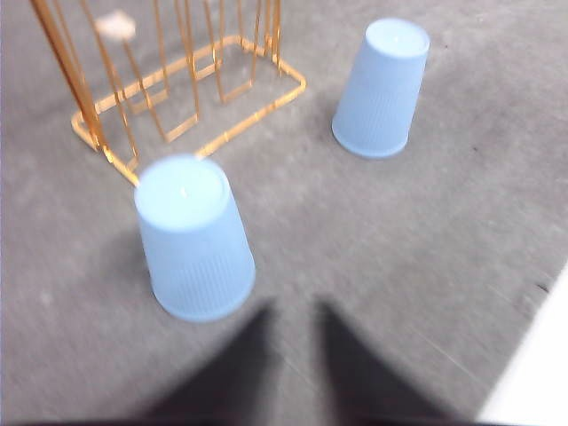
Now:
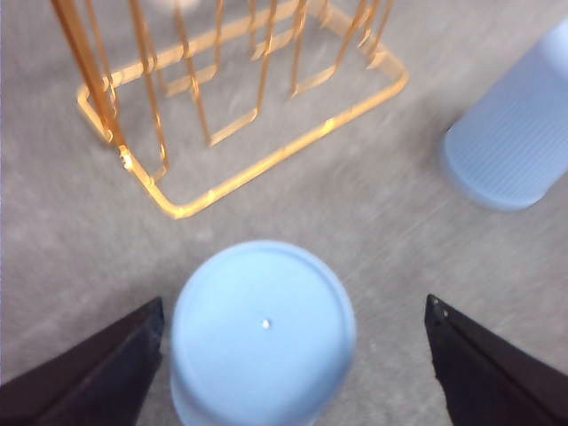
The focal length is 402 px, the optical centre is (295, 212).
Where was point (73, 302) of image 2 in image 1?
[83, 246]
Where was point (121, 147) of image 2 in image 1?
[105, 150]
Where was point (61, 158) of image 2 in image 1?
[65, 162]
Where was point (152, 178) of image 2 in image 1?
[127, 166]
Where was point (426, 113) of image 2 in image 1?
[320, 104]
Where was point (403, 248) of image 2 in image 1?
[304, 191]
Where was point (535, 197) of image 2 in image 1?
[394, 148]
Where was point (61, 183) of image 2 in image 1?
[67, 177]
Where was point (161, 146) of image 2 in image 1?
[133, 147]
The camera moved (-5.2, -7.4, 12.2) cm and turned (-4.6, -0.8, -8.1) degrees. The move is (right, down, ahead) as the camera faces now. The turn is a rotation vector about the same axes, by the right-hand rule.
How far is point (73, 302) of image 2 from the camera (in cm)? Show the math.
Same point in image 1: (83, 246)
Lens distortion: small
Corrected for the turn = (83, 246) rotated by (4.6, 0.8, 8.1) degrees = (90, 184)
Shift in y = 184 - 302 = -118 px
Pixels from centre = 184 - 212 = -28 px
Depth = (focal length · move down - pixels from centre · move ahead) / shift = (402 · (-7.4) - (-28) · 12.2) / (-118) = (-2974.8 - (-341.6)) / (-118) = -2633.2 / (-118) = 22.3 cm
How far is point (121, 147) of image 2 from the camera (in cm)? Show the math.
Same point in image 1: (105, 150)
Lens distortion: small
Corrected for the turn = (105, 150) rotated by (4.6, 0.8, 8.1) degrees = (121, 91)
Shift in y = 91 - 147 = -56 px
Pixels from centre = 91 - 212 = -121 px
Depth = (focal length · move down - pixels from centre · move ahead) / shift = (402 · (-7.4) - (-121) · 12.2) / (-56) = (-2974.8 - (-1476.2)) / (-56) = -1498.6 / (-56) = 26.8 cm
